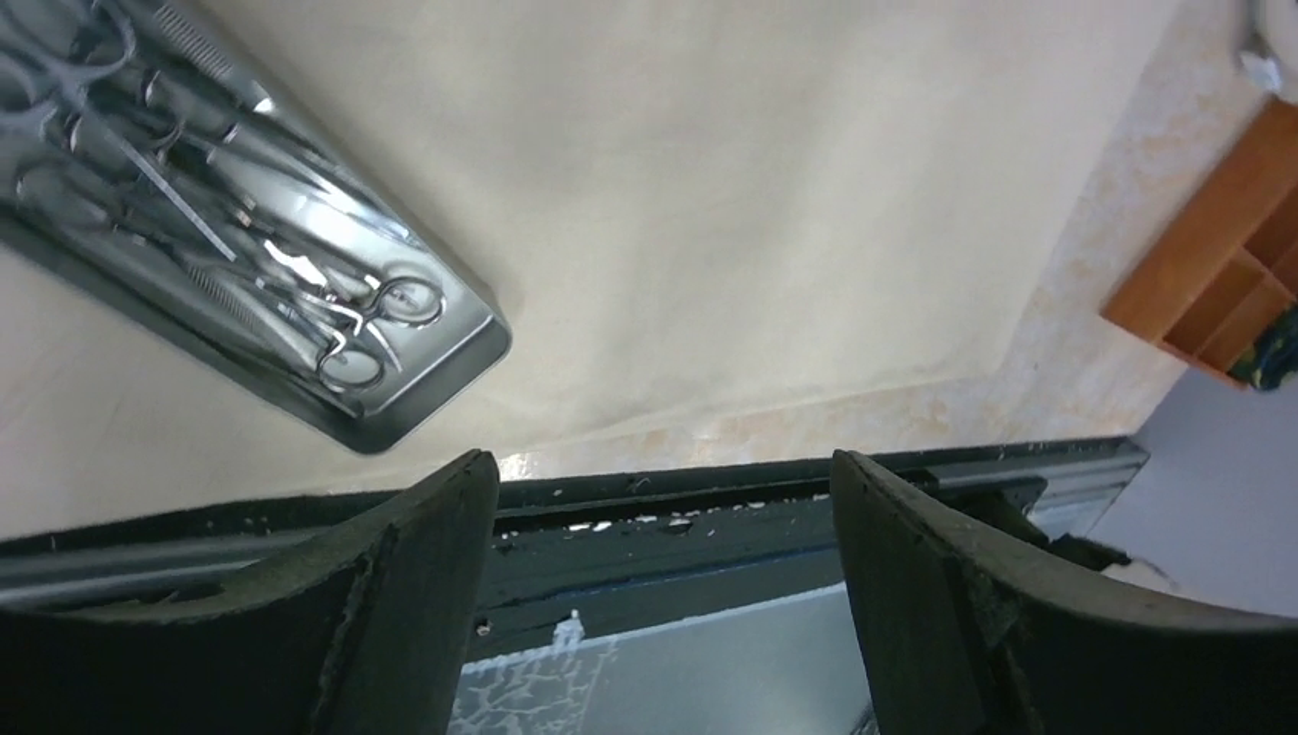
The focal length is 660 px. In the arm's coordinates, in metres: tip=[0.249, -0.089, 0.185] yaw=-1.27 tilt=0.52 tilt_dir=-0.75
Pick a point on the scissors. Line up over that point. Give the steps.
Scissors: pixel (55, 77)
Going straight down, the gripper lands at: (483, 204)
Gap right in the image ≈ -0.117 m
Gap up in the image ≈ 0.060 m
Image right, in the arm's axes = (cos(yaw), sin(yaw)) = (cos(-1.27), sin(-1.27)) = (0.296, -0.955)
Image up, in the arm's axes = (-sin(yaw), cos(yaw)) = (0.955, 0.296)
Move = gap right · image right + gap up · image up = -0.117 · (0.296, -0.955) + 0.060 · (0.955, 0.296) = (0.023, 0.129) m
New position = tip + move = (0.249, -0.089) + (0.023, 0.129) = (0.272, 0.040) m
Distance to move = √(0.023² + 0.129²) = 0.131 m
Lined up before the move (within 0.02 m)? 0.131 ≥ 0.02, so no
